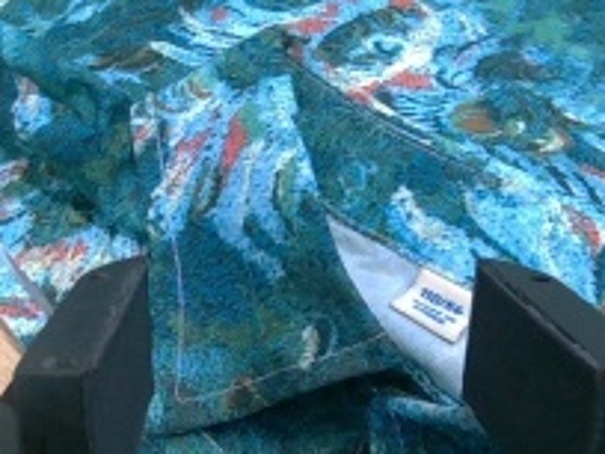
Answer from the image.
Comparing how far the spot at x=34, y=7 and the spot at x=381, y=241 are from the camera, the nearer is the spot at x=381, y=241.
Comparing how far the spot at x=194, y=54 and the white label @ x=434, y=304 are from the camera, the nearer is the white label @ x=434, y=304.
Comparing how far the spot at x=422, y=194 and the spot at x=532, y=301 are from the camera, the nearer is the spot at x=532, y=301.
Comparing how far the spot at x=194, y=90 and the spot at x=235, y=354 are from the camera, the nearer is the spot at x=235, y=354.
